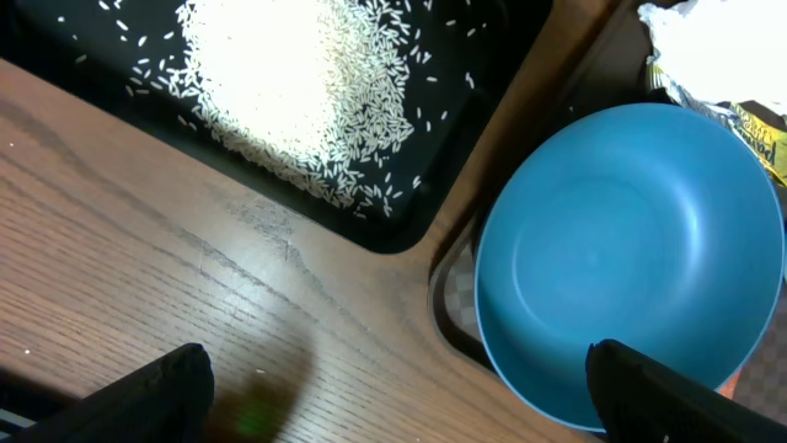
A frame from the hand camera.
Question: How should the jaws travel relative to themselves to get to the black tray at [39, 47], in centimeters? Tell me briefly.
Answer: Travel 19.9 cm left, 6.3 cm up and 17.1 cm forward.

Question: Distance from the jaw tips to the dark-blue bowl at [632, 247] along the approach axis, in centimeters? Tell me briefly.
Answer: 17.8 cm in the pointing direction.

Question: The dark-blue bowl is on the left or the right of the end effector? Tell me briefly.
Answer: Right!

